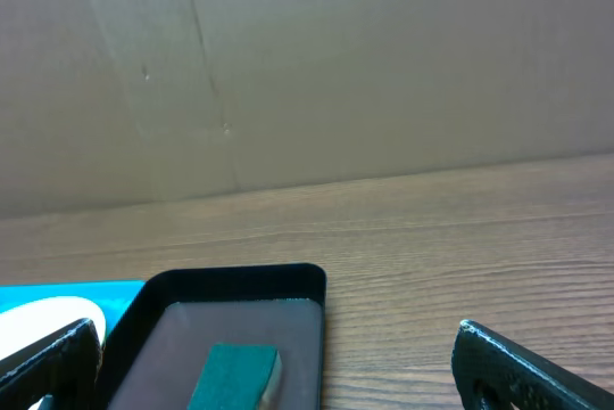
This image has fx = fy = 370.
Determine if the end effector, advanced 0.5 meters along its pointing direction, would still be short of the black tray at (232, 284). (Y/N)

N

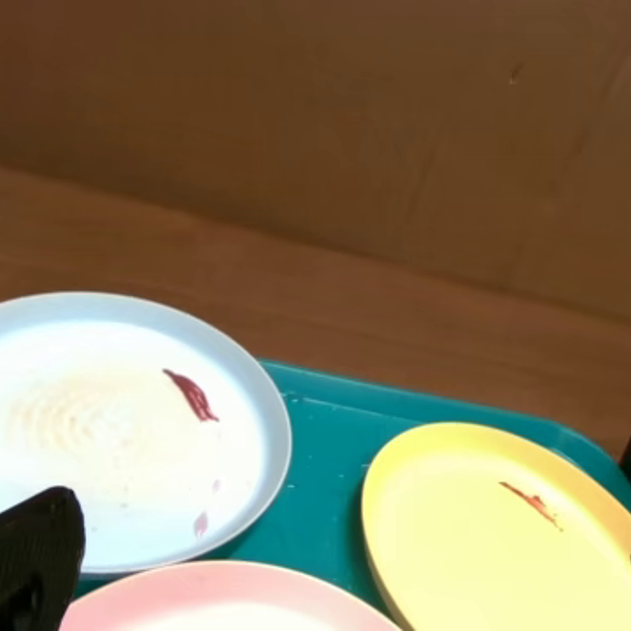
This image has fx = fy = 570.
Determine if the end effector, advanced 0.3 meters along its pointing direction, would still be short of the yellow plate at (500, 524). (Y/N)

N

